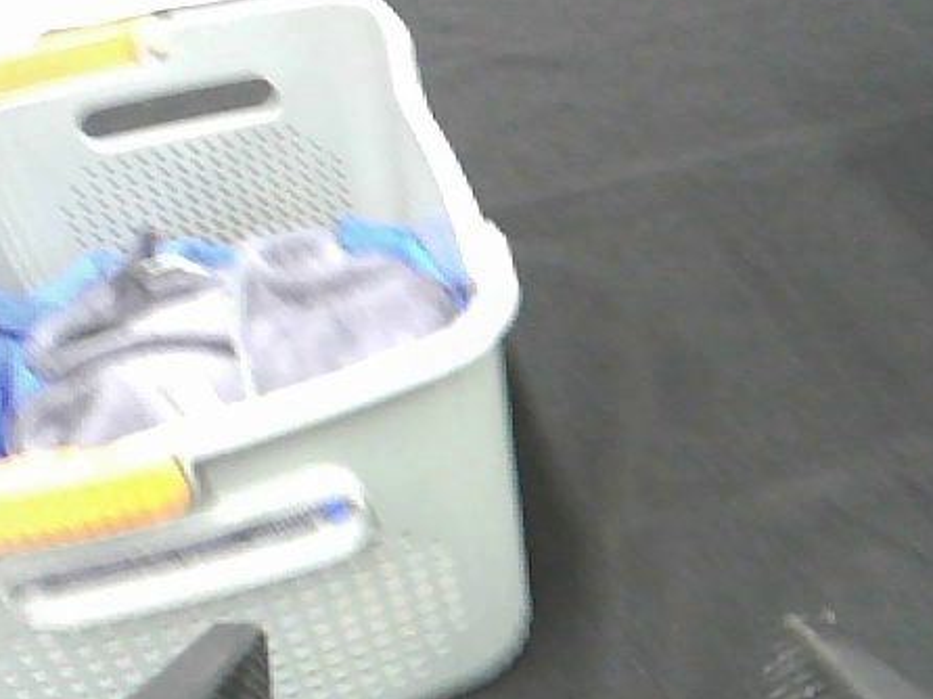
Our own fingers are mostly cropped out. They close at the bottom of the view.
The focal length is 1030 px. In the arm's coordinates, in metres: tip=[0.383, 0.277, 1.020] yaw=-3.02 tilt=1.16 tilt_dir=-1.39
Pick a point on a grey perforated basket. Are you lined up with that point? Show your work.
Grey perforated basket: pixel (417, 534)
Spot straight below the gripper: below the image
Offset right in the image ≈ -0.053 m
Offset up in the image ≈ 0.177 m
Image right, in the arm's axes = (cos(yaw), sin(yaw)) = (cos(-3.02), sin(-3.02)) = (-0.993, -0.121)
Image up, in the arm's axes = (-sin(yaw), cos(yaw)) = (0.121, -0.993)
Move = offset right · image right + offset up · image up = -0.053 · (-0.993, -0.121) + 0.177 · (0.121, -0.993) = (0.074, -0.169) m
New position = tip + move = (0.383, 0.277) + (0.074, -0.169) = (0.457, 0.108) m
Length of the move = √(0.074² + (-0.169)²) = 0.184 m
Lined up (within 0.02 m)? 0.184 ≥ 0.02, so no
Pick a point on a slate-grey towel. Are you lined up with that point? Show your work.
Slate-grey towel: pixel (208, 344)
Spot straight below the gripper: below the image
Offset right in the image ≈ -0.159 m
Offset up in the image ≈ 0.300 m
Image right, in the arm's axes = (cos(yaw), sin(yaw)) = (cos(-3.02), sin(-3.02)) = (-0.993, -0.121)
Image up, in the arm's axes = (-sin(yaw), cos(yaw)) = (0.121, -0.993)
Move = offset right · image right + offset up · image up = -0.159 · (-0.993, -0.121) + 0.300 · (0.121, -0.993) = (0.194, -0.279) m
New position = tip + move = (0.383, 0.277) + (0.194, -0.279) = (0.577, -0.002) m
Length of the move = √(0.194² + (-0.279)²) = 0.340 m
Lined up (within 0.02 m)? 0.340 ≥ 0.02, so no
